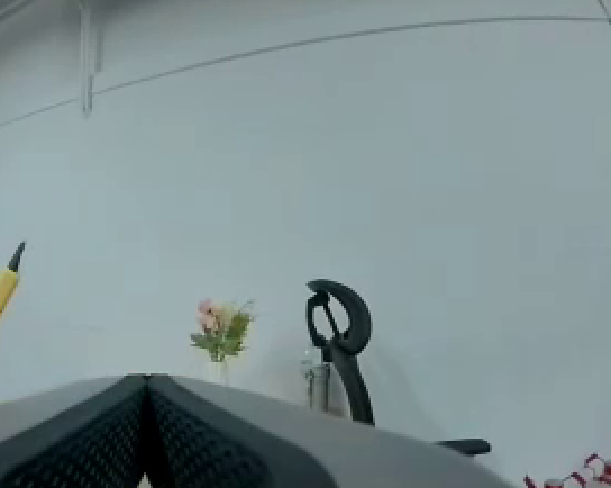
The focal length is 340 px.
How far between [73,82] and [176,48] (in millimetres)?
627

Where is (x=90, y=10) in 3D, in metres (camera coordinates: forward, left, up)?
(1.502, 1.177, 1.463)

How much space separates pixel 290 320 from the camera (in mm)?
1197

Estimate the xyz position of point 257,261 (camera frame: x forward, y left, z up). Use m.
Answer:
(1.232, 0.167, -0.065)

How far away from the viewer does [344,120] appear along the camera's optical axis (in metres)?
1.312

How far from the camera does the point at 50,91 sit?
1.394m

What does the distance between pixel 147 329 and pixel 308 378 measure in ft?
2.133

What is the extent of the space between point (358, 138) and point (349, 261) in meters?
0.453

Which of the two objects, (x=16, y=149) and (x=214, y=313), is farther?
(x=16, y=149)

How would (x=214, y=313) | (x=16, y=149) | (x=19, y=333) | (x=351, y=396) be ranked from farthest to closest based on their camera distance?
(x=16, y=149) → (x=19, y=333) → (x=214, y=313) → (x=351, y=396)

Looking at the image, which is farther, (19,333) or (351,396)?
(19,333)

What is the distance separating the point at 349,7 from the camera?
1409mm

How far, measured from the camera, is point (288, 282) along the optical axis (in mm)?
1218

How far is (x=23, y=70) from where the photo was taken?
1.439 m

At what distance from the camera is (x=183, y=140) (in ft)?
4.325

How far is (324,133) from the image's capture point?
51.44 inches

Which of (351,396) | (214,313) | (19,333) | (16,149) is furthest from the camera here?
(16,149)

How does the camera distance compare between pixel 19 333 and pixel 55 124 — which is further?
pixel 55 124

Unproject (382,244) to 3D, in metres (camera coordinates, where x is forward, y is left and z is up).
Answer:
(1.234, -0.264, -0.001)

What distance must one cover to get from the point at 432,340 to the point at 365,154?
669 millimetres

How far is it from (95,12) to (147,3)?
389 mm

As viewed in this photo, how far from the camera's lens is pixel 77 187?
4.241 feet

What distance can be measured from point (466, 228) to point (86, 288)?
4.817 feet
